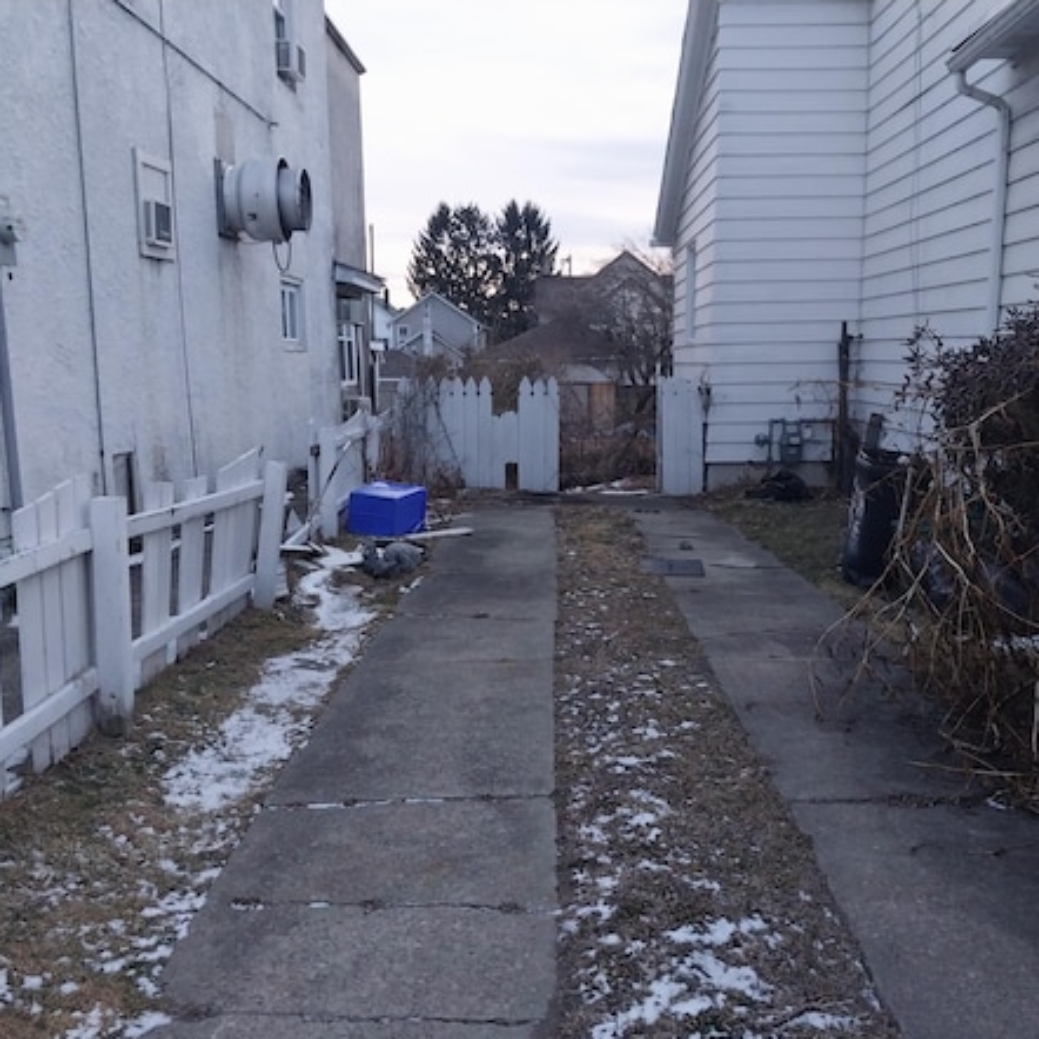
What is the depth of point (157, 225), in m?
8.95
